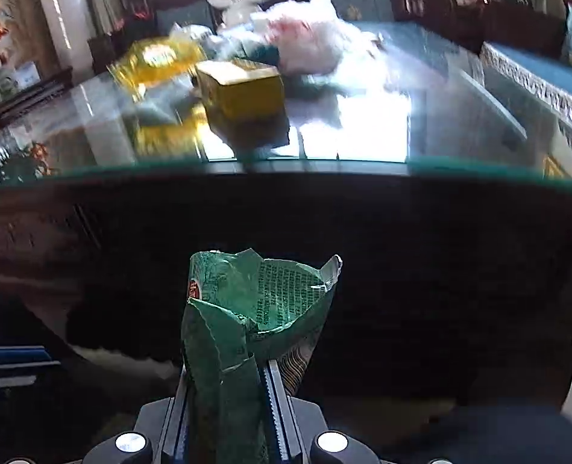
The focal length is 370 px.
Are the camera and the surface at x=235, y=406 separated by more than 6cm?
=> Yes
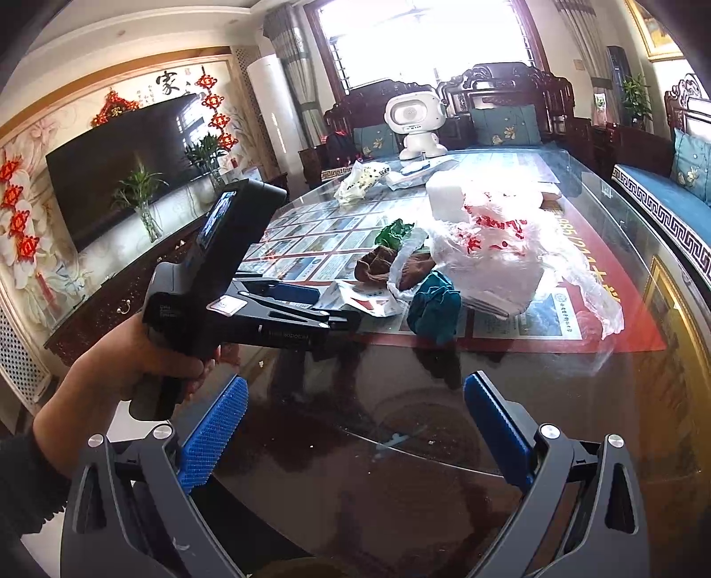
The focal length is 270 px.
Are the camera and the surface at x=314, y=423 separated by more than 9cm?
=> Yes
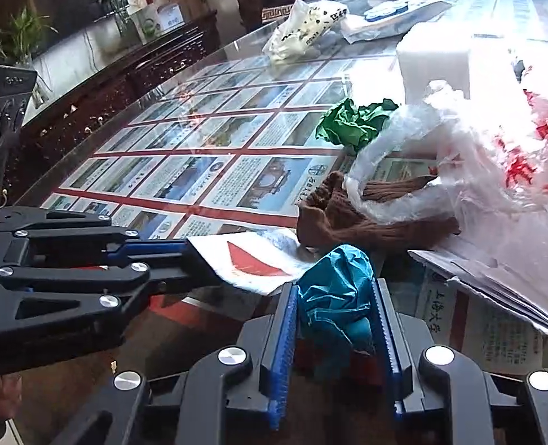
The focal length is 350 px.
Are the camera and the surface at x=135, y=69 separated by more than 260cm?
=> No
